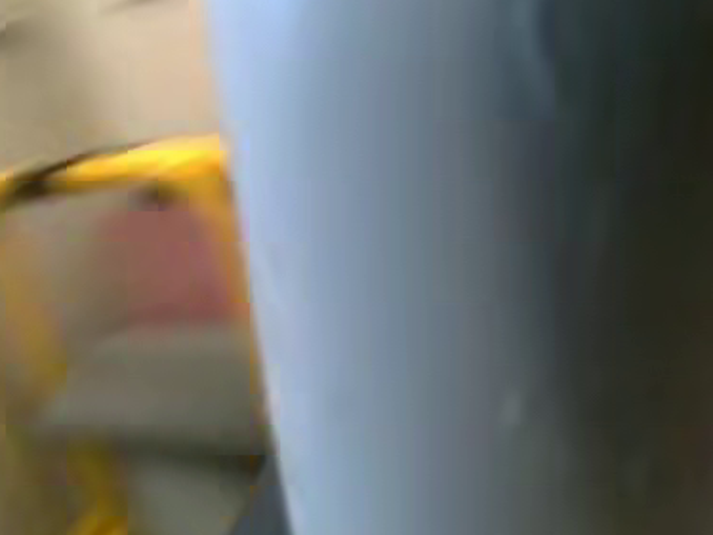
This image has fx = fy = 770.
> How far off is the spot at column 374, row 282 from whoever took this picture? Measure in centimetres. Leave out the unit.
6.7
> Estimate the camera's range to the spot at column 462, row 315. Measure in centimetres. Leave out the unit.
6.5
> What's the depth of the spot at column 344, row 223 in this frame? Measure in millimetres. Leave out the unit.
66
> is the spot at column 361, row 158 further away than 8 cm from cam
no
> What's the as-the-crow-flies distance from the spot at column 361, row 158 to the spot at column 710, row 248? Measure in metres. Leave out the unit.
0.029
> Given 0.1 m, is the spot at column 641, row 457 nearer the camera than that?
yes
